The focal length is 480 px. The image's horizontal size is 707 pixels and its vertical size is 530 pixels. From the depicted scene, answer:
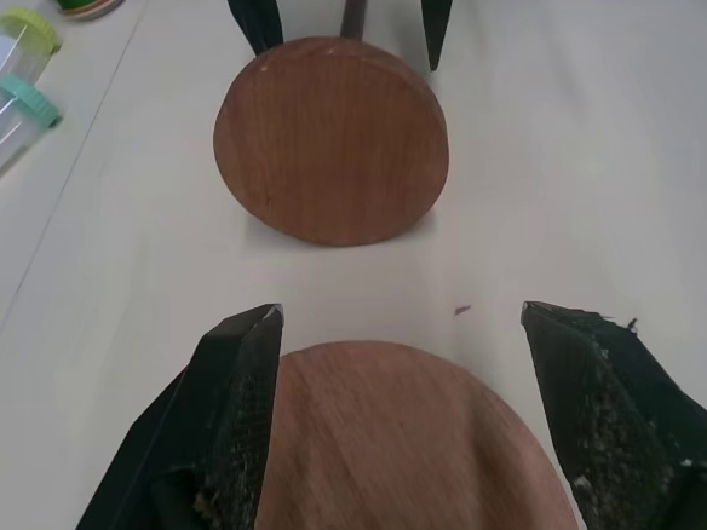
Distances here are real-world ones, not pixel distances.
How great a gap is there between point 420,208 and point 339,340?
0.062 metres

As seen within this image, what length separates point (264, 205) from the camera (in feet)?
0.644

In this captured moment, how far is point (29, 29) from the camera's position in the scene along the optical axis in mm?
348

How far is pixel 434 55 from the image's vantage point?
216 millimetres

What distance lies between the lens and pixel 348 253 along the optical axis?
0.212 m

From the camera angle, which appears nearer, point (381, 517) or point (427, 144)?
point (381, 517)

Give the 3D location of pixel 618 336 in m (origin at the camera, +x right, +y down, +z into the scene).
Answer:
(0.041, 0.011, 0.073)

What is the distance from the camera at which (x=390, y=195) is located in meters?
0.187

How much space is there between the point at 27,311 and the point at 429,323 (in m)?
0.203

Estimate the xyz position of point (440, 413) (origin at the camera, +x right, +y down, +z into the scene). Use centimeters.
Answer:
(2.8, 4.9, 15.5)

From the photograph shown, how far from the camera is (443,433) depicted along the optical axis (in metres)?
0.151

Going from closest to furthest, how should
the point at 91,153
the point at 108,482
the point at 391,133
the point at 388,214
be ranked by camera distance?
the point at 108,482, the point at 391,133, the point at 388,214, the point at 91,153

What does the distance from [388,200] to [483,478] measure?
0.105 metres

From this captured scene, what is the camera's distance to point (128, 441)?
6.3cm

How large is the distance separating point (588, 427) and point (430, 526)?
0.278 feet

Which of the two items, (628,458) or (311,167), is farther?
(311,167)

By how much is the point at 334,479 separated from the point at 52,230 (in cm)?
21.8

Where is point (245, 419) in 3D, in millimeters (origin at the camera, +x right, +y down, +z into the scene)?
(-17, 24, 73)

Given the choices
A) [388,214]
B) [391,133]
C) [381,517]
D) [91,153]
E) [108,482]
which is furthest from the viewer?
[91,153]

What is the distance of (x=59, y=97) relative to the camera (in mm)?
340

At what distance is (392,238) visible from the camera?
0.689 feet

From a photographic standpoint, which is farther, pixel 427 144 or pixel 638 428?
pixel 427 144
